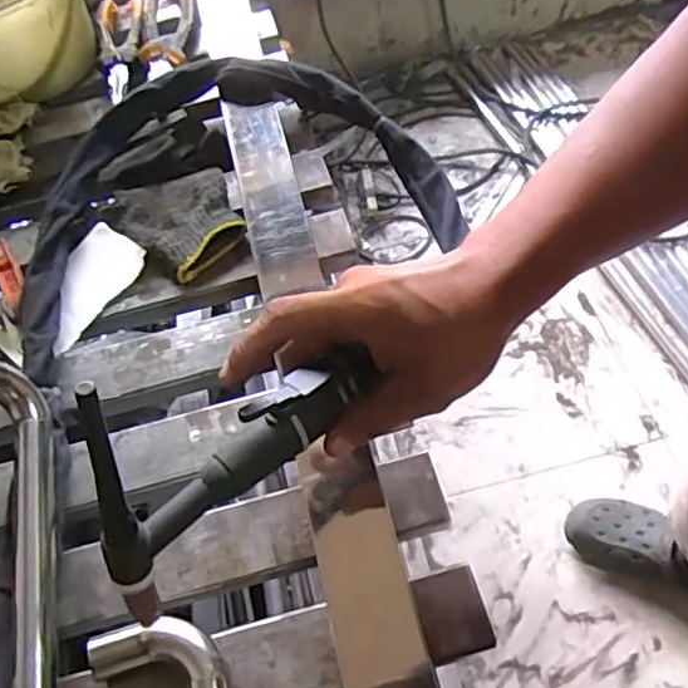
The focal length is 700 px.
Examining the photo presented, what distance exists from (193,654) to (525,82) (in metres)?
1.81

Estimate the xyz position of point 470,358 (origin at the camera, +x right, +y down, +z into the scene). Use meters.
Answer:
(0.069, 0.007, 0.388)

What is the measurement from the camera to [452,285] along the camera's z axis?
1.249 ft

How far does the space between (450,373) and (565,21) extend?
189.3cm

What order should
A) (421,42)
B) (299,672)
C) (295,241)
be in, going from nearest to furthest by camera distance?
(299,672), (295,241), (421,42)

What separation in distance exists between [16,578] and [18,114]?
1.456 ft

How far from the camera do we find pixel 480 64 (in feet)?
6.18

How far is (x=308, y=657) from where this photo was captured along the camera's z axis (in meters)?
0.43

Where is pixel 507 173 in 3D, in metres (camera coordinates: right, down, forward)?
(0.409, -0.426, 1.746)

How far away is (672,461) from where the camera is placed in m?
1.36

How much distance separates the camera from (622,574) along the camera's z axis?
1284mm

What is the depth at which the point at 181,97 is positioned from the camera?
25.52 inches

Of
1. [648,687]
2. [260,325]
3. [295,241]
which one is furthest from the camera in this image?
[648,687]

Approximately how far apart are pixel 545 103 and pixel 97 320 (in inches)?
63.58

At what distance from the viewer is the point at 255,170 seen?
598 millimetres

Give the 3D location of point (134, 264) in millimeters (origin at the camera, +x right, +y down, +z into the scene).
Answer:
(-172, -66, 571)

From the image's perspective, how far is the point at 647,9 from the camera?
1927 mm

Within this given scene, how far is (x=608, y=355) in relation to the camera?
1457 mm

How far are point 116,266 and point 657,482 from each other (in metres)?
1.12

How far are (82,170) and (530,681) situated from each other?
106.2 centimetres

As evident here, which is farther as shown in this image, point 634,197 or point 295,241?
point 295,241

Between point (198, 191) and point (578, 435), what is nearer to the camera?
point (198, 191)

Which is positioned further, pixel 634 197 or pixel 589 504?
pixel 589 504
